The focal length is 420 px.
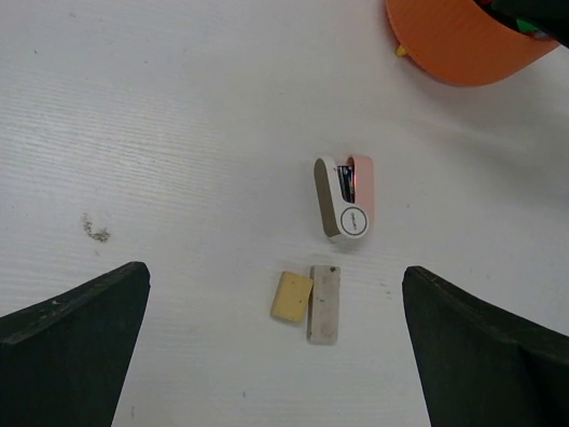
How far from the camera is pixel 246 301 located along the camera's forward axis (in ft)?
0.966

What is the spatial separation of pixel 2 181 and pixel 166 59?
139mm

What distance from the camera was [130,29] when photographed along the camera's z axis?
310mm

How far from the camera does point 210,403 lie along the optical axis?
275mm

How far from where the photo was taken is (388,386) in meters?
0.310

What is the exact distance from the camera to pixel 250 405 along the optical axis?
11.09 inches

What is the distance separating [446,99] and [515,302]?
0.186m

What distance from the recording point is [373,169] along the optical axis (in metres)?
0.318

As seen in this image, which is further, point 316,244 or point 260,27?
point 260,27

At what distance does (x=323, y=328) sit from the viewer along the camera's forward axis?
296 mm

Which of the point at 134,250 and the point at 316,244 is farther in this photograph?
the point at 316,244

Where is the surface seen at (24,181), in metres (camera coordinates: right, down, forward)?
(-0.168, -0.020, 0.272)

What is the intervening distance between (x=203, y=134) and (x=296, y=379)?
0.616ft

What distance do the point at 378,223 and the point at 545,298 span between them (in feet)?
0.562

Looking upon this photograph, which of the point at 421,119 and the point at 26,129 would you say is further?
the point at 421,119

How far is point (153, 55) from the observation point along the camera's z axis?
0.311m

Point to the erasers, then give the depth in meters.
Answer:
(292, 295), 0.293 meters

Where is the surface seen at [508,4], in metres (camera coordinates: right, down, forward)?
(0.132, -0.123, 0.248)
